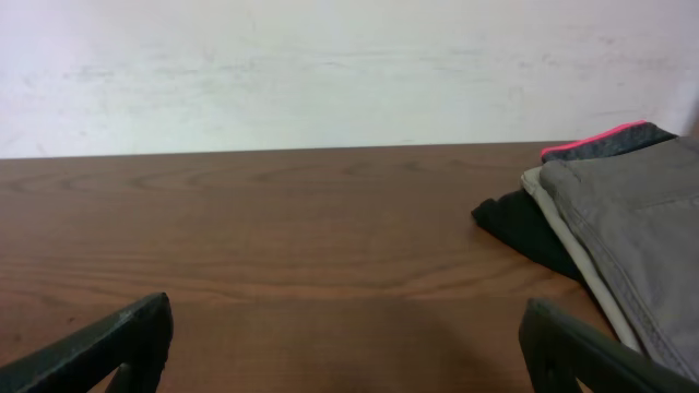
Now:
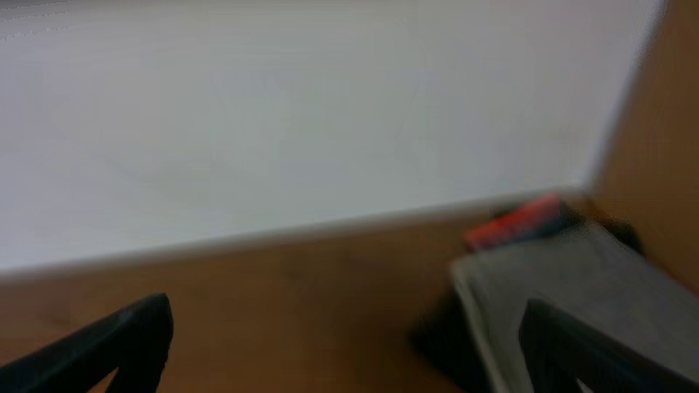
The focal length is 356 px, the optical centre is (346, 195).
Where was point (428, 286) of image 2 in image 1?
[494, 189]
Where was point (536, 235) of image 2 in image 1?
[621, 149]
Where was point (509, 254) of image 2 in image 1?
[588, 162]
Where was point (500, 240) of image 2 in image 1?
[578, 153]
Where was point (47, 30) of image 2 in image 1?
out of view
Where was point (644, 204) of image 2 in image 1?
out of view
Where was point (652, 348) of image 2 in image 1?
out of view
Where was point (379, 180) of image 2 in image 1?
[448, 95]
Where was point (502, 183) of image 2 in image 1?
[581, 118]
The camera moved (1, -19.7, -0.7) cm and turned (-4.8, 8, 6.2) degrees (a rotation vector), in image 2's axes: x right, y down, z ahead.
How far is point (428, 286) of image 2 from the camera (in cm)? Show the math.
In image 1: (494, 189)
Lens distortion: small
Corrected for the turn = (494, 189) rotated by (4.8, -8, -6.2) degrees = (436, 147)
Disparity in y = 147 - 286 = -139 px
Pixels from centre = 147 - 195 = -48 px
Depth = (focal length * move down - pixels from centre * move ahead) / disparity = (356 * (-19.7) - (-48) * (-0.7)) / (-139) = (-7013.2 - 33.6) / (-139) = -7046.8 / (-139) = 50.7 cm
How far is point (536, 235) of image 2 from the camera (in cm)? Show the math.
In image 1: (621, 149)
Lens distortion: small
Corrected for the turn = (621, 149) rotated by (4.8, -8, -6.2) degrees = (545, 99)
Disparity in y = 99 - 235 = -136 px
Pixels from centre = 99 - 195 = -96 px
Depth = (focal length * move down - pixels from centre * move ahead) / disparity = (356 * (-19.7) - (-96) * (-0.7)) / (-136) = (-7013.2 - 67.2) / (-136) = -7080.4 / (-136) = 52.1 cm
